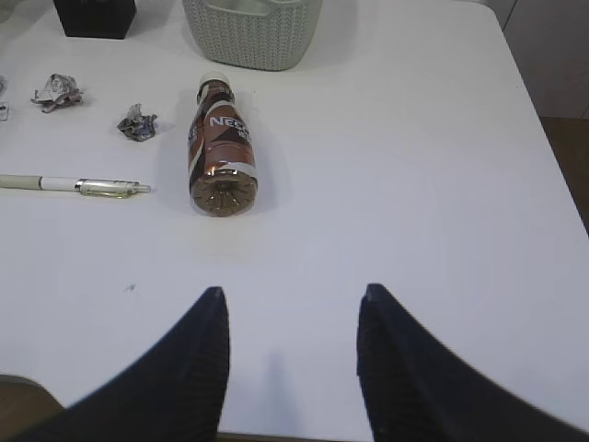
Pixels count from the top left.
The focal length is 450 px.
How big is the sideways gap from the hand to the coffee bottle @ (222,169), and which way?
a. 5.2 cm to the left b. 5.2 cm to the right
a
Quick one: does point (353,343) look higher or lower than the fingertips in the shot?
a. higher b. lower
b
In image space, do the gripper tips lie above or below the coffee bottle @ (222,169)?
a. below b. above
a
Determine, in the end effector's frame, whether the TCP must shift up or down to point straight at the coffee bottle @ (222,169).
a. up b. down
b
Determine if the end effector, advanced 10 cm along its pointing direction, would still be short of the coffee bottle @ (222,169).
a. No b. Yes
b
